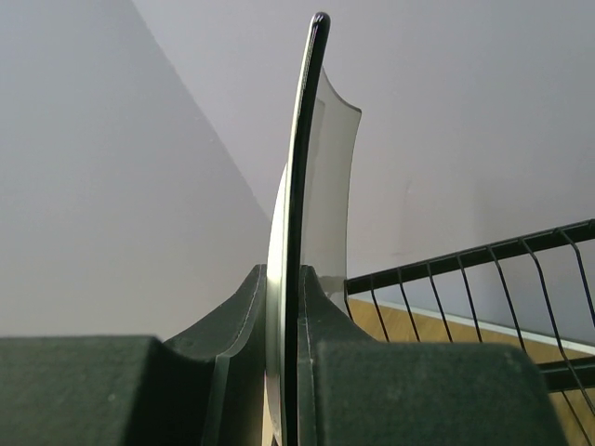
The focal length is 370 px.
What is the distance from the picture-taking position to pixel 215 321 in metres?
0.088

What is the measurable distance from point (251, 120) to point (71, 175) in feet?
0.857

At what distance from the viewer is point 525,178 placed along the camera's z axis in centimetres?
38.1

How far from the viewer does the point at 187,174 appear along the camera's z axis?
598 millimetres

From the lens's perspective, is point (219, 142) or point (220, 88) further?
point (219, 142)

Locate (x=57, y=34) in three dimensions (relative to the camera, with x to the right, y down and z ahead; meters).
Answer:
(-0.312, -0.248, 0.463)

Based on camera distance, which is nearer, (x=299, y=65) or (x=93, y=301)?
(x=299, y=65)

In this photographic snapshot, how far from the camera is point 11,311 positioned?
446 millimetres

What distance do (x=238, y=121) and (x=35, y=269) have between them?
347 millimetres

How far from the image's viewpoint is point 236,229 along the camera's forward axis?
0.672 metres

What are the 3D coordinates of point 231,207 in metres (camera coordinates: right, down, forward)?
(-0.123, -0.036, 0.662)

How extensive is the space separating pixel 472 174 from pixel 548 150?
7.8 centimetres

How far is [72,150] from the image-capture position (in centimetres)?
48.2

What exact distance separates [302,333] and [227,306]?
0.028 metres

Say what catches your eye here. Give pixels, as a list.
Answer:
- plate [307, 139]

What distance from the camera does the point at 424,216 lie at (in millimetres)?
492

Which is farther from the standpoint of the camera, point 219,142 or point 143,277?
point 219,142

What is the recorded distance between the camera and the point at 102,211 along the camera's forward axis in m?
0.512
